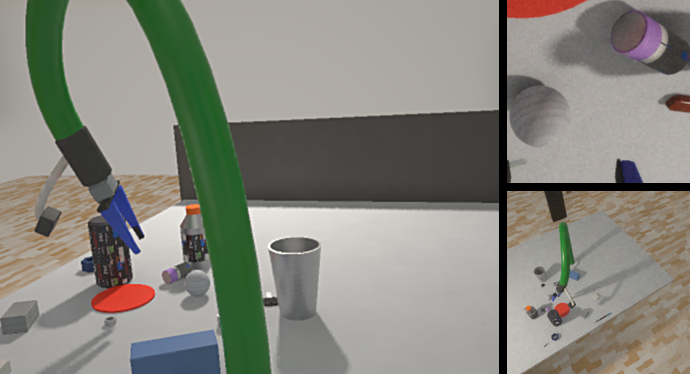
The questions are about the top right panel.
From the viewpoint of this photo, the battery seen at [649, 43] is 202 millimeters away.
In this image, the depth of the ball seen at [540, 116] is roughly 216 millimeters.
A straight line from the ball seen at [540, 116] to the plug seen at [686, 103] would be 154 millimeters long.
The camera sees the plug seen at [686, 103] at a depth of 319 millimeters.
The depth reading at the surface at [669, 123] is 370 millimeters.
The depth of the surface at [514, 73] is 225 millimeters.
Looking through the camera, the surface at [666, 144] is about 419 millimeters away.
